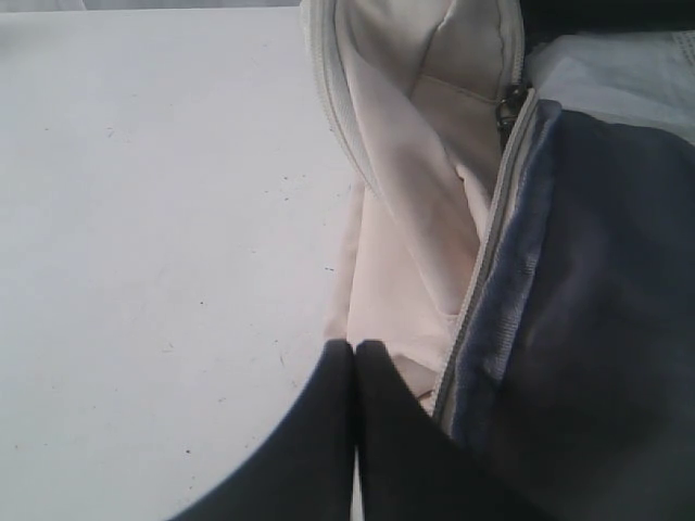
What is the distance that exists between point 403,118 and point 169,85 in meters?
0.396

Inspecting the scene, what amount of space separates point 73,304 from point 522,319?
0.860 feet

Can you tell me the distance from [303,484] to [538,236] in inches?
4.44

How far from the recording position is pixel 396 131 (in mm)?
186

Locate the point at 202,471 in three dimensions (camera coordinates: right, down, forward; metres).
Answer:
(-0.062, 0.101, 0.232)

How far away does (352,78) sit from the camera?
7.29 inches

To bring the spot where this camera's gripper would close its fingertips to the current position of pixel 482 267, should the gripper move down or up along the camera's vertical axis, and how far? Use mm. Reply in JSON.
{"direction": "up", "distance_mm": 23}

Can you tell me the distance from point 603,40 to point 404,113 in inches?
9.85

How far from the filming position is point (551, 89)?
1.157 feet

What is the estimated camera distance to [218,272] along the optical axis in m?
0.323

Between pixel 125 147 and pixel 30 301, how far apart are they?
16.7 centimetres

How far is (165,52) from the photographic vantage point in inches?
22.73

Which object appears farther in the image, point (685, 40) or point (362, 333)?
point (685, 40)

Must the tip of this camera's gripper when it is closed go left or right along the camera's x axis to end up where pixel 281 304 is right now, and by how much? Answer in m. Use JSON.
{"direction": "left", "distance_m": 0.038}

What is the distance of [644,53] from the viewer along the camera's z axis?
0.343 metres

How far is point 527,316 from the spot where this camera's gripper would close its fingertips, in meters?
0.056

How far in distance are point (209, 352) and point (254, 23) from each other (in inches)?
18.30

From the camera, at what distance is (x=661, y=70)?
1.072ft

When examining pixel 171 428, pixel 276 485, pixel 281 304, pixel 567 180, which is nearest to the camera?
pixel 276 485

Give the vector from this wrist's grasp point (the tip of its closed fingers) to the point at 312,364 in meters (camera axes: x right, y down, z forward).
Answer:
(-0.018, 0.033, 0.150)

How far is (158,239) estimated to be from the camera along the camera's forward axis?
0.349 meters

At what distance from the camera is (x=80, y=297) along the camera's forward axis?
313 mm

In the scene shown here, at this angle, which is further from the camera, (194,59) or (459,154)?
(194,59)

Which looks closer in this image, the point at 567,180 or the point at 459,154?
the point at 567,180

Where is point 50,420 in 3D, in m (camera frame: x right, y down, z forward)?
(-0.139, 0.087, 0.255)

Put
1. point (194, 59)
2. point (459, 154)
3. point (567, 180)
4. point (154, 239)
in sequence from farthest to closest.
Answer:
1. point (194, 59)
2. point (154, 239)
3. point (459, 154)
4. point (567, 180)

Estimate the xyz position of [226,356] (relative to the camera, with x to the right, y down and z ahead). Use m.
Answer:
(-0.061, 0.062, 0.276)
